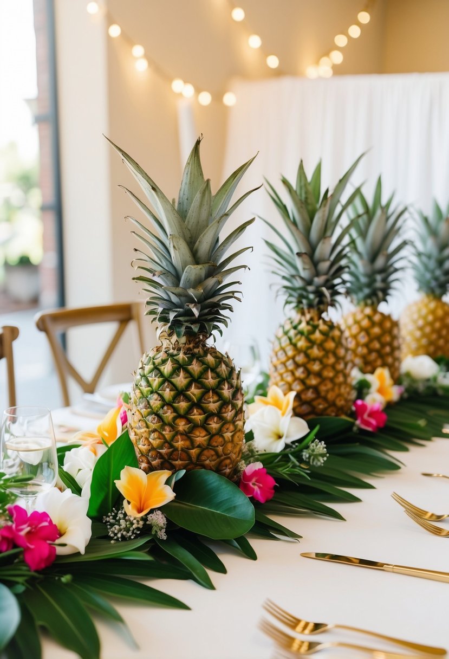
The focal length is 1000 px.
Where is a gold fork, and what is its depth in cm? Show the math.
Location: (325, 627)
Edges: (263, 607), (445, 653)
Size in pixels = √((445 − 263)² + (653 − 607)²) = 188 px
Physical size ≈ 14.7 cm
Depth = focal length × physical size / size in pixels = 1000 × 14.7 / 188 = 78.2 cm
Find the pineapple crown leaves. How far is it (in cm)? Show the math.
Location: (188, 250)
Edges: (193, 333), (197, 139)
Size in pixels = √((197 − 193)² + (333 − 139)²) = 194 px
Physical size ≈ 18.9 cm
Depth = focal length × physical size / size in pixels = 1000 × 18.9 / 194 = 97.4 cm
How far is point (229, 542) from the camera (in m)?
0.91
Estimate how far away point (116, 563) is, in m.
0.85
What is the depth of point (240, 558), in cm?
89.8
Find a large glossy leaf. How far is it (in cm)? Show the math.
Location: (210, 506)
Edges: (176, 493), (253, 522)
Size in pixels = √((253 − 176)² + (522 − 493)²) = 82 px
Physical size ≈ 7.5 cm
Depth = focal length × physical size / size in pixels = 1000 × 7.5 / 82 = 91.5 cm
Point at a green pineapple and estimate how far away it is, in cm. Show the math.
Location: (187, 322)
Edges: (187, 467), (197, 140)
Size in pixels = √((197 − 187)² + (467 − 140)²) = 327 px
Physical size ≈ 31.8 cm
Depth = focal length × physical size / size in pixels = 1000 × 31.8 / 327 = 97.2 cm
